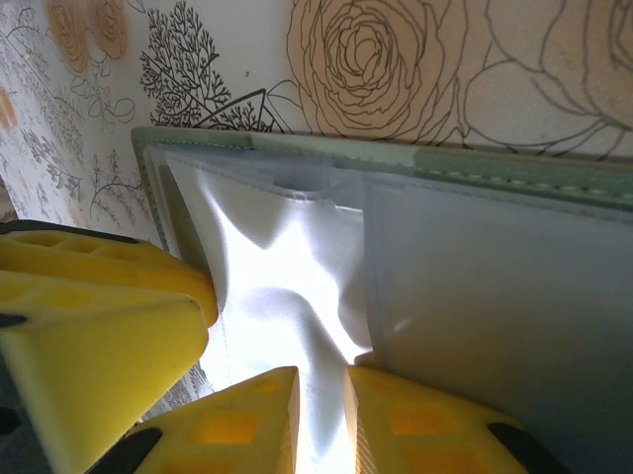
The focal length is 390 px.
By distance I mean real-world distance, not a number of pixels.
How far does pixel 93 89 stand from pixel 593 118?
0.559 ft

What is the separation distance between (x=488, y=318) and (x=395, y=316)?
0.064 feet

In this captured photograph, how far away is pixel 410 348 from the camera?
0.08m

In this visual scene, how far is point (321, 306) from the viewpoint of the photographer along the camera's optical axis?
9.3 centimetres

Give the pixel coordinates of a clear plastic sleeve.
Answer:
[287, 267]

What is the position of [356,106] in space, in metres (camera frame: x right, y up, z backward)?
(0.007, 0.024, -0.070)

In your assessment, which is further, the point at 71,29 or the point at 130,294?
the point at 71,29

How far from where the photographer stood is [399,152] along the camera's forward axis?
6.7 cm

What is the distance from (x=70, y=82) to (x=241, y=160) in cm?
12.9

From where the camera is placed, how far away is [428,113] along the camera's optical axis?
2.42 inches

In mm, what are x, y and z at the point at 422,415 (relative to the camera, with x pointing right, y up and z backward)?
(19, -33, -70)

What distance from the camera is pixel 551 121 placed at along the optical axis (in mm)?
50

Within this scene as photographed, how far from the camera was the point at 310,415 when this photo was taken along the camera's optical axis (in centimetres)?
11.5

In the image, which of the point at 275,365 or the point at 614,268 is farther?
the point at 275,365

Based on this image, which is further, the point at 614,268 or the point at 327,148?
the point at 327,148

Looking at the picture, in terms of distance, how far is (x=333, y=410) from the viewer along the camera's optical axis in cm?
10.6

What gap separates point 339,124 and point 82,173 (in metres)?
0.19

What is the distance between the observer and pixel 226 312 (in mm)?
124
